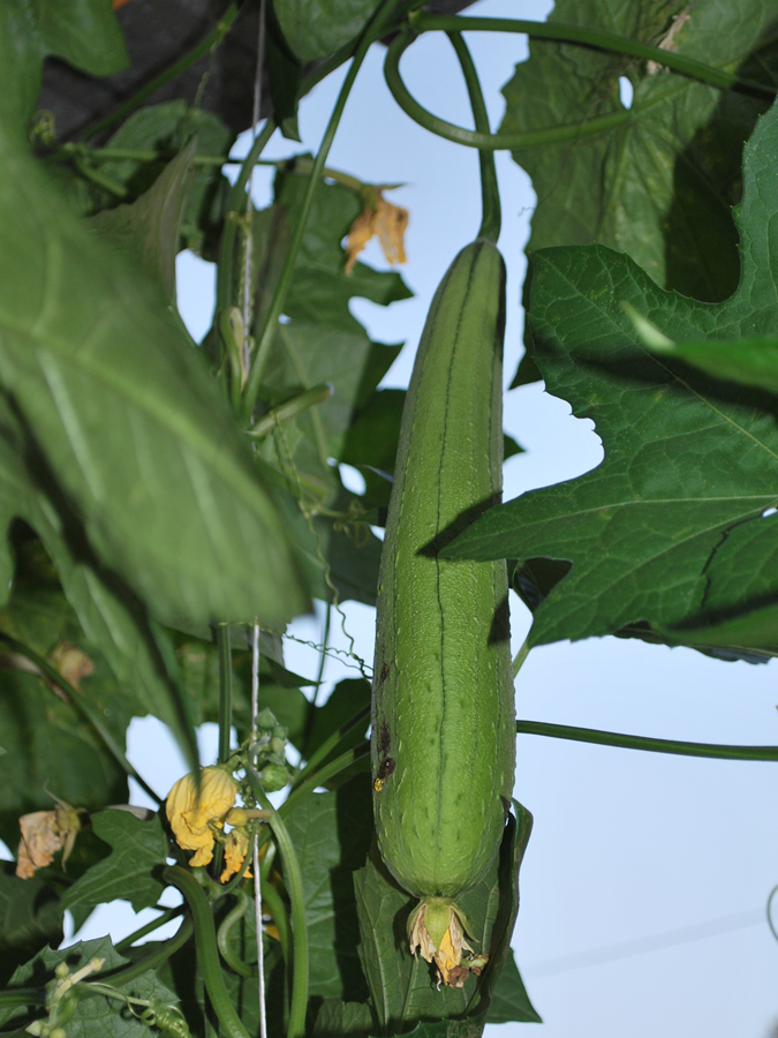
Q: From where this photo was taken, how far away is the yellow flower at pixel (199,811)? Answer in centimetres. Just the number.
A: 55.8
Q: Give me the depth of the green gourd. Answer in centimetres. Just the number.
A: 51.1
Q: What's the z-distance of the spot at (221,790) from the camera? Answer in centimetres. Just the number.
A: 55.9
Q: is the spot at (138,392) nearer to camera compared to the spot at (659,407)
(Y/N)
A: Y
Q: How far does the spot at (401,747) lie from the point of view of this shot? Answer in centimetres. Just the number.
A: 49.8
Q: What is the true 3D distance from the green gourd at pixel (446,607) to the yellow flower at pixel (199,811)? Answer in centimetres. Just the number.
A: 16.2
